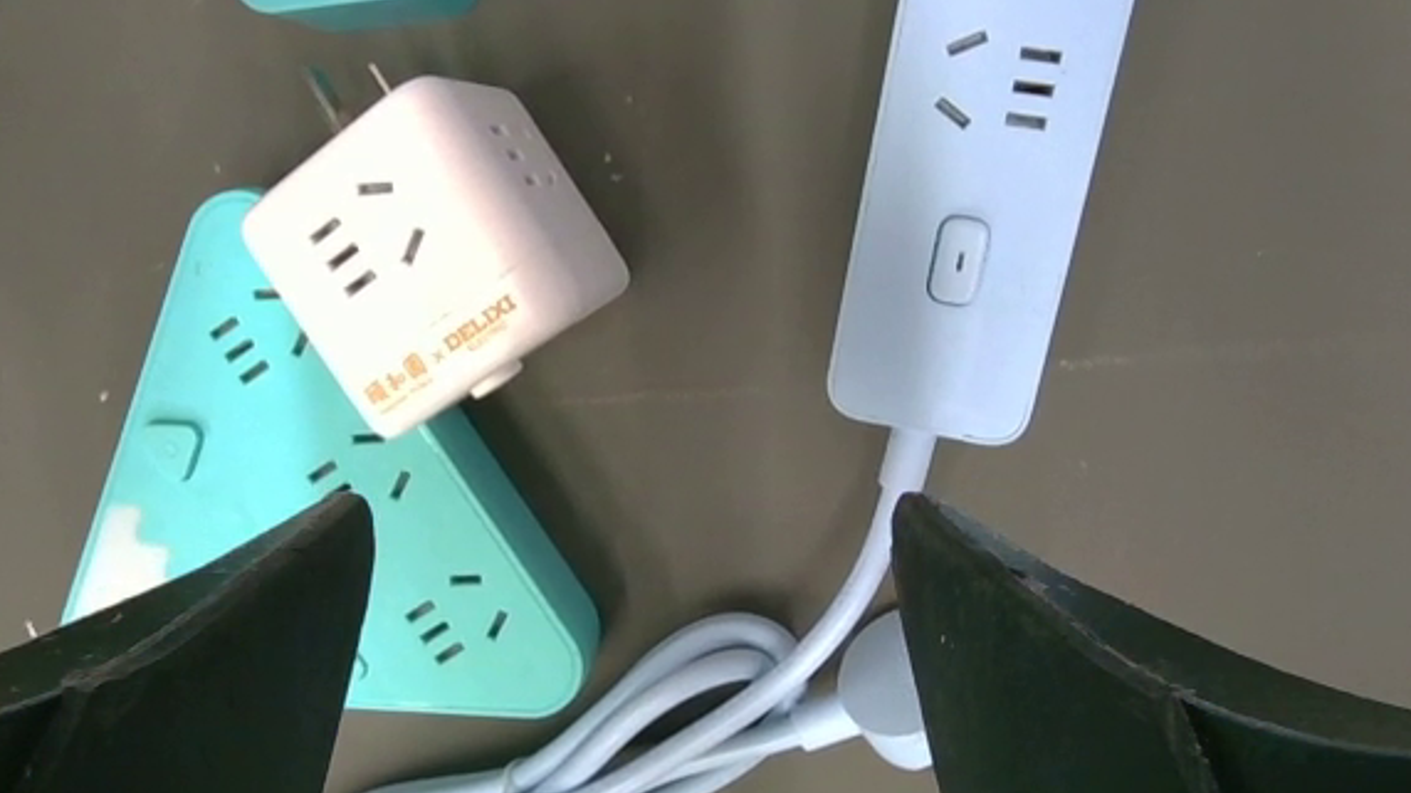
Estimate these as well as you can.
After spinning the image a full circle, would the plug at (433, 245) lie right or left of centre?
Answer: Left
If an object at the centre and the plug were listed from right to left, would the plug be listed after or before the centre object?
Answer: After
